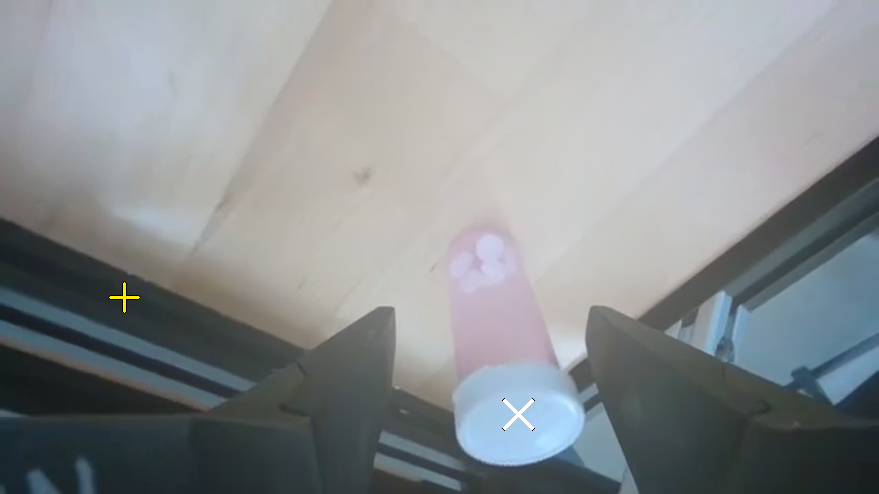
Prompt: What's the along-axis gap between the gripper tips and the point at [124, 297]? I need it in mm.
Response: About 26 millimeters.

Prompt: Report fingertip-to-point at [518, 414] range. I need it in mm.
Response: About 23 millimeters.

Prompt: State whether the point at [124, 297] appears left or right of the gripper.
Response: Left.

